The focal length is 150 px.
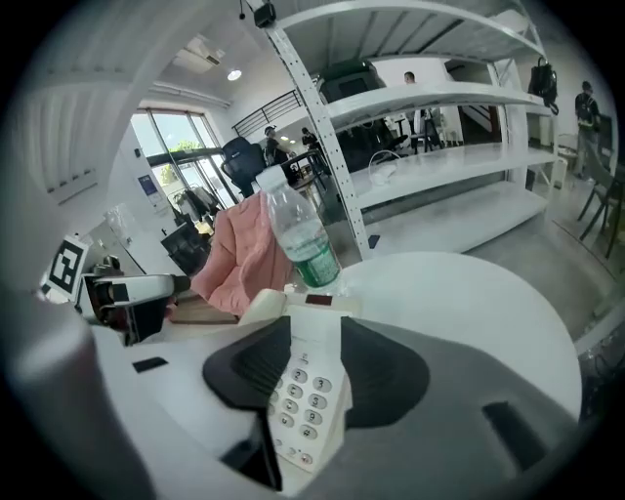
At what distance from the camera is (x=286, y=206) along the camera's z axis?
16.6 centimetres

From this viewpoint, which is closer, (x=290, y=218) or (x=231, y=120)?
(x=290, y=218)

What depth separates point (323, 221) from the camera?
145.8cm

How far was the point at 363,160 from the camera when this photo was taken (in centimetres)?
116.4

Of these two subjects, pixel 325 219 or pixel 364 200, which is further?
pixel 325 219

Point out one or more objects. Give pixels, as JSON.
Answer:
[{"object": "telephone", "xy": [307, 391]}]

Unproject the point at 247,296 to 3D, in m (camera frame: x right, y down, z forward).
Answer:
(-0.329, 0.254, 0.676)

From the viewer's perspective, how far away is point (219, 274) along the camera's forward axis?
3.278 ft

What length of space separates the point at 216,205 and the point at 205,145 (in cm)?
288.9

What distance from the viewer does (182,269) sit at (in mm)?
2128

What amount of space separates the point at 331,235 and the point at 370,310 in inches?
47.47

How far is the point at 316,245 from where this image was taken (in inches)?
7.33

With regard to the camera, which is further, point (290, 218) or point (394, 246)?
point (394, 246)

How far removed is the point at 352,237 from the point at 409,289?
3.965 ft

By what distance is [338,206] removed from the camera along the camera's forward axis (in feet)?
5.333

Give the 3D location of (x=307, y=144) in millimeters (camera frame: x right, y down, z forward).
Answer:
(-203, -3232, 4137)

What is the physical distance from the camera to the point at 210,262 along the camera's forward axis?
1014 millimetres

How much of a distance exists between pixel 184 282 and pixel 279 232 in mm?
3074
